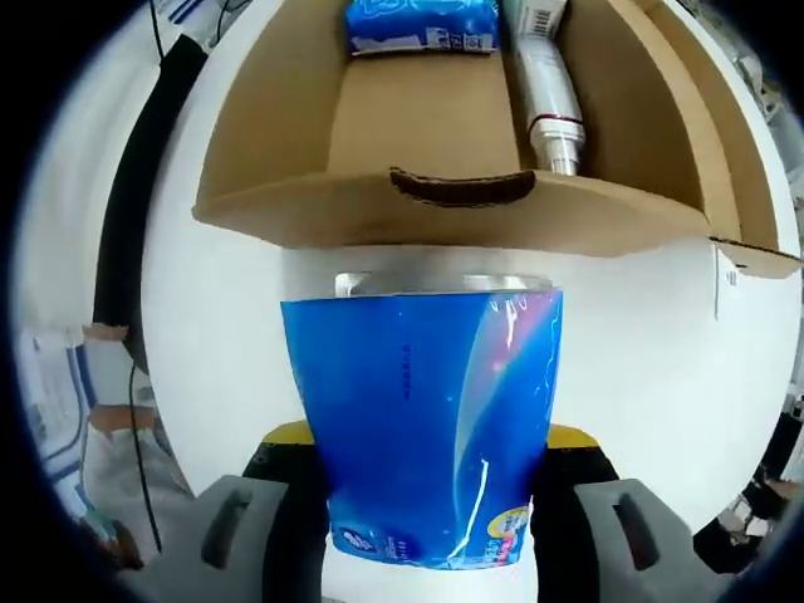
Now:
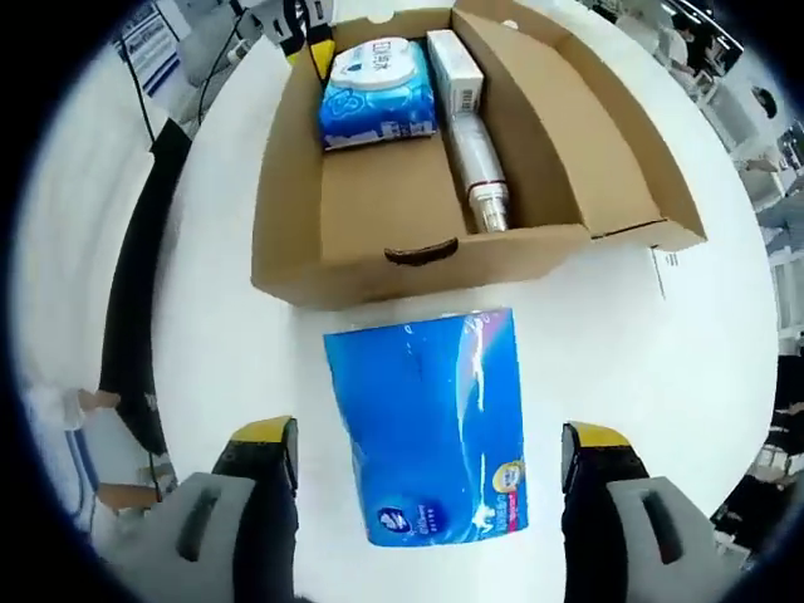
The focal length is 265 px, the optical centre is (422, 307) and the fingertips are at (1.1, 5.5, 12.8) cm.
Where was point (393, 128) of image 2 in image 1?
[441, 37]
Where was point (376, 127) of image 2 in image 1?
[419, 32]
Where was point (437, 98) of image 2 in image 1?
[502, 14]
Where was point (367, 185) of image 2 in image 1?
[398, 97]
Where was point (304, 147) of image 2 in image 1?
[322, 48]
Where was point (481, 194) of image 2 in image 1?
[550, 130]
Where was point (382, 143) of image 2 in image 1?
[425, 54]
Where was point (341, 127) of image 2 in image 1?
[372, 28]
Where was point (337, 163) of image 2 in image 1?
[364, 72]
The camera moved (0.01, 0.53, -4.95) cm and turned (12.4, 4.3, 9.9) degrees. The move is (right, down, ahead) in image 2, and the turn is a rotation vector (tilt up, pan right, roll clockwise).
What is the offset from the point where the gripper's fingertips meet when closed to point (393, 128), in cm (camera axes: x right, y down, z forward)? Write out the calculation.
Same point in image 1: (441, 37)
Lens distortion: too large to triangulate
Depth by eye ≈ 18.2 cm
Right of the camera ≈ -2.4 cm
Down from the camera ≈ -14.7 cm
From the fingertips = (right, down, depth) − fingertips = (-2.4, -14.7, 18.2) − (1.1, 5.5, 12.8) = (-3.5, -20.2, 5.4) cm
Would the fingertips close on that exact spot? no
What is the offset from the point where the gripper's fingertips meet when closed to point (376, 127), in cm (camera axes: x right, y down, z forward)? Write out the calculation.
Same point in image 1: (419, 32)
Lens distortion: too large to triangulate
Depth by eye ≈ 17.8 cm
Right of the camera ≈ -3.8 cm
Down from the camera ≈ -14.7 cm
From the fingertips = (right, down, depth) − fingertips = (-3.8, -14.7, 17.8) − (1.1, 5.5, 12.8) = (-4.9, -20.2, 5.0) cm
Would the fingertips close on that exact spot? no
